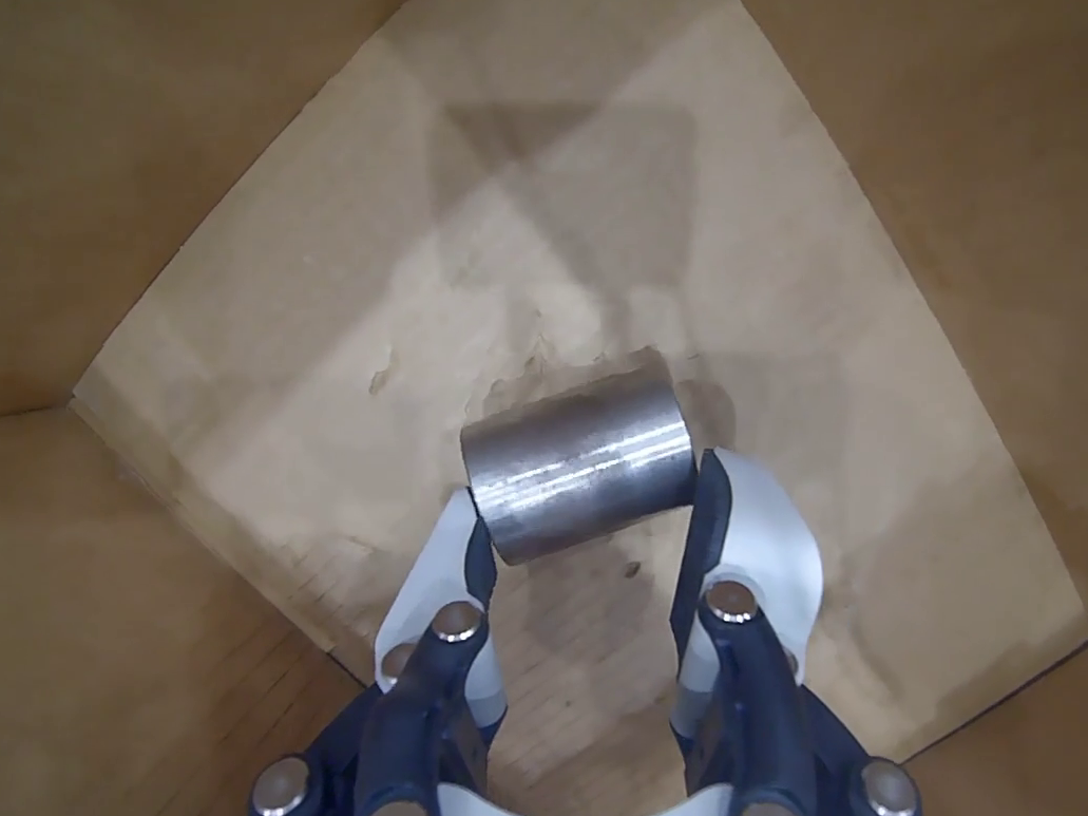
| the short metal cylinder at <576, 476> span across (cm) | 3.4 |
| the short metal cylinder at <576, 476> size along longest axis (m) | 0.049 |
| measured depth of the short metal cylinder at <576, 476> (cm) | 11.0 |
